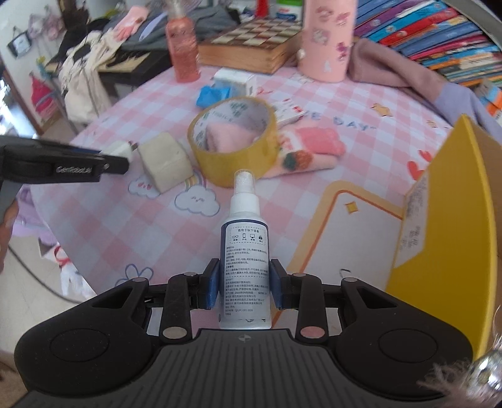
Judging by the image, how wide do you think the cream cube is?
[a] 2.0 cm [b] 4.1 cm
b
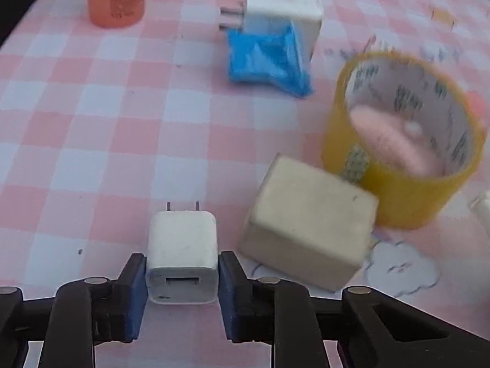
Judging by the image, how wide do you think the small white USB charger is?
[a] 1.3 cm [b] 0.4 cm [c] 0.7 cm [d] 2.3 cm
d
